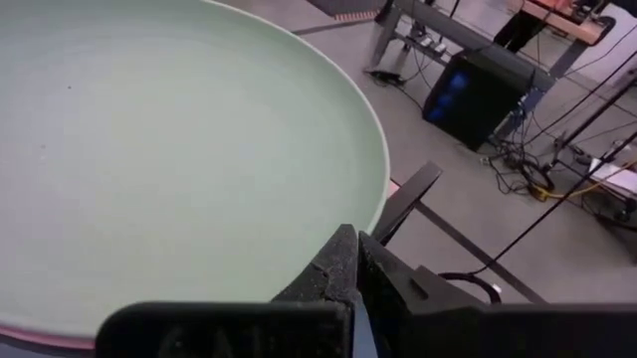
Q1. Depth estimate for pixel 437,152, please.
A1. 2.08 m

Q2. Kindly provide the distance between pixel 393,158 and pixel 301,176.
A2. 1.79 m

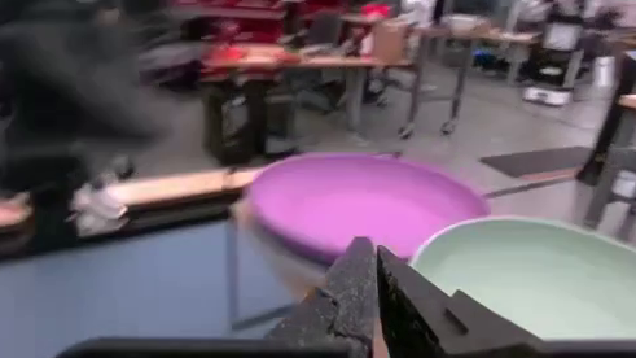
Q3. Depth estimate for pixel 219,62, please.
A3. 2.83 m

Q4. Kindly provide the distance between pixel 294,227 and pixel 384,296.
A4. 0.23 m

